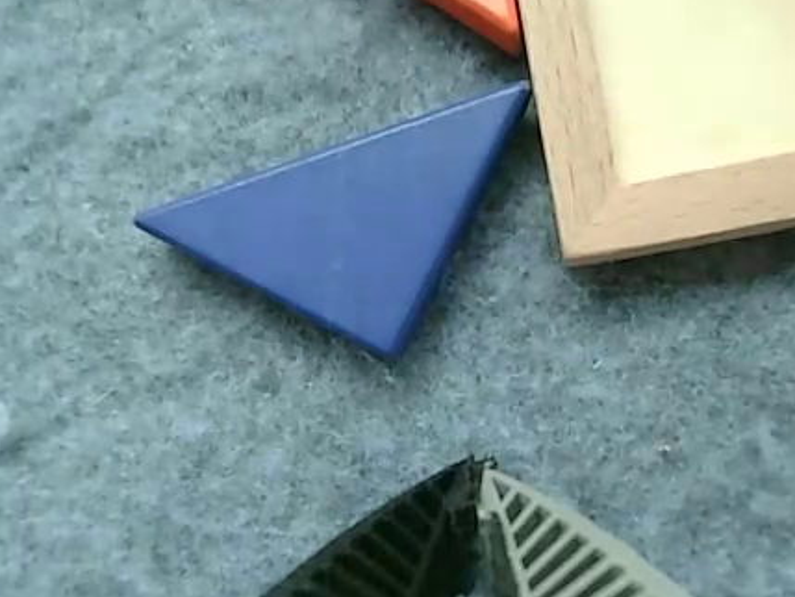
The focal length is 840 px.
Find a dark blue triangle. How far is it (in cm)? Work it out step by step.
Pixel: (345, 232)
Edges: (330, 148), (401, 351)
Apparent size = sqrt((401 - 330)**2 + (351 - 148)**2) = 215 px
Actual size ~ 3.3 cm
Distance from the camera = focal length * actual size / apparent size = 840 * 3.3 / 215 = 12.9 cm
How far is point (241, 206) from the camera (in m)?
0.129
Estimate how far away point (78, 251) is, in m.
0.143
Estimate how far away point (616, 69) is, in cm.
13.3
